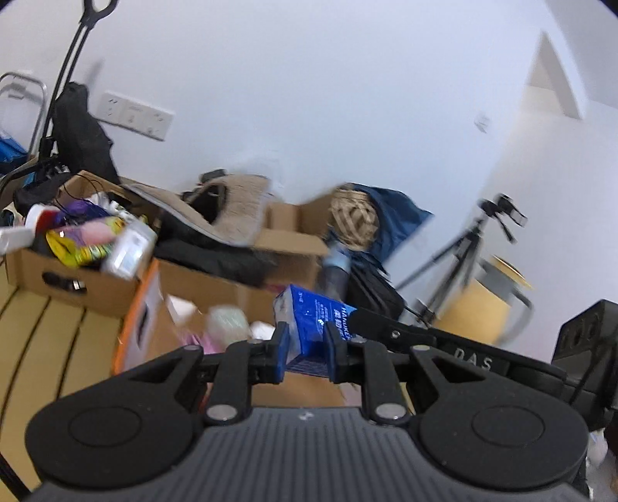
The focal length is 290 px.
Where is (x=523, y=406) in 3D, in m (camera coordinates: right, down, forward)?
(0.054, 0.037, 0.050)

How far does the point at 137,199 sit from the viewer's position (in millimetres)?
509

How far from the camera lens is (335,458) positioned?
0.046 meters

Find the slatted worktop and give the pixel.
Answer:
(46,348)

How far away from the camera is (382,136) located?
98.1 centimetres

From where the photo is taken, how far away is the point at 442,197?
1214mm

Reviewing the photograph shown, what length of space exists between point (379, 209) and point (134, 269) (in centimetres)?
77.1

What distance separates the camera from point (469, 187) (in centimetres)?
125.1

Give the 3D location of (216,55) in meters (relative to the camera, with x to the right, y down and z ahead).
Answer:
(-0.273, -0.603, 0.673)

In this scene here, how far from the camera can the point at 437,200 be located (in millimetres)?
1215

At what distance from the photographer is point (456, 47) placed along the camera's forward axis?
868mm

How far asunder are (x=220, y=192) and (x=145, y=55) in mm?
531

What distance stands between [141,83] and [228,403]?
92.7 cm

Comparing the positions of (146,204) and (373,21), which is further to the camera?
(373,21)

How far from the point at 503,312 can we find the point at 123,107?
110.7 centimetres

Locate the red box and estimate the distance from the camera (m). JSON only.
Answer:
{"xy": [135, 321], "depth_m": 0.267}

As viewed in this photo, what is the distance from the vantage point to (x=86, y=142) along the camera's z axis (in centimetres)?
48.7

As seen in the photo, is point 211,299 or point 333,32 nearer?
point 211,299

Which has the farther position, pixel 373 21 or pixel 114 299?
pixel 373 21
